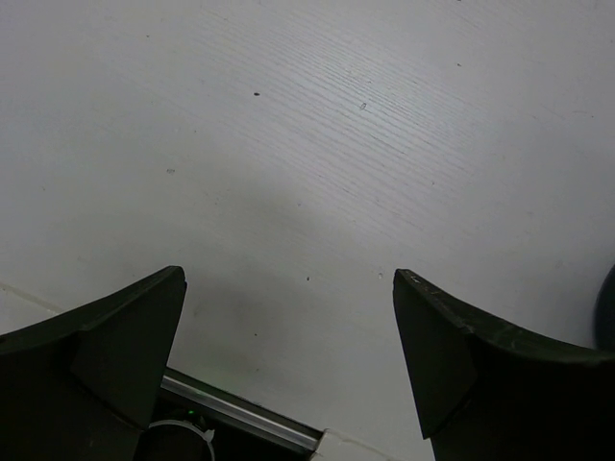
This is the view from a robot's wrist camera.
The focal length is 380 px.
Checking: how far is point (327, 93) from my camera right now? Answer: Approx. 26 cm
Between point (305, 67) and point (136, 320), which is nearer the lens? Answer: Point (136, 320)
I'd like the distance from the camera to point (578, 79). Answer: Approx. 27 cm
Find the distance between point (325, 206) and the camera. Answer: Approx. 27 cm
